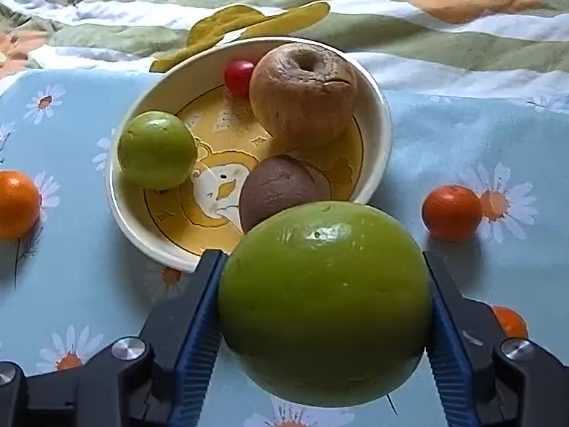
Prompt: Pushing the tangerine at pixel (452, 211) leftward: does that bring it nearer the image centre?
Response: yes

Prompt: Which direction, right or left, should a viewer glance to move from the small orange at pixel (10, 204) over to the large green apple at pixel (323, 301) in this picture?
Response: right

Prompt: If the tangerine at pixel (452, 211) drifted to the left in the image, would it gain clearance from the wrinkled brown apple at pixel (303, 96)?
Response: no

Prompt: Suppose a camera move to centre the small orange at pixel (10, 204) is too small. Which side of centre will the small orange at pixel (10, 204) still be on, right or left?
Response: left

Prompt: Using only one horizontal arrow key, which one, left or right, walks a crosshair from the kiwi onto the small green fruit at pixel (158, 151)?
Response: left

